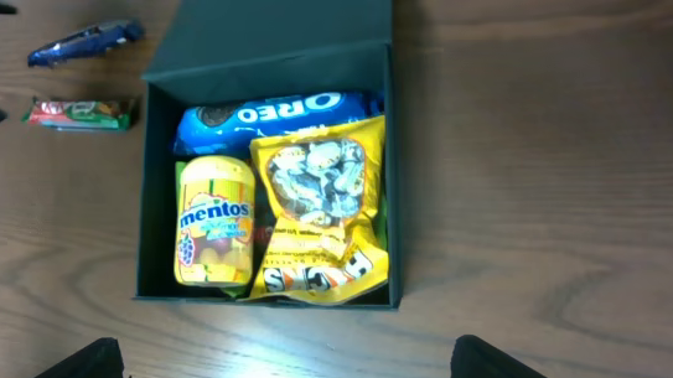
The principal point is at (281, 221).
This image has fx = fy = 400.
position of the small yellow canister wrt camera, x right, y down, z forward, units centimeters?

(-4.6, -3.0, 29.2)

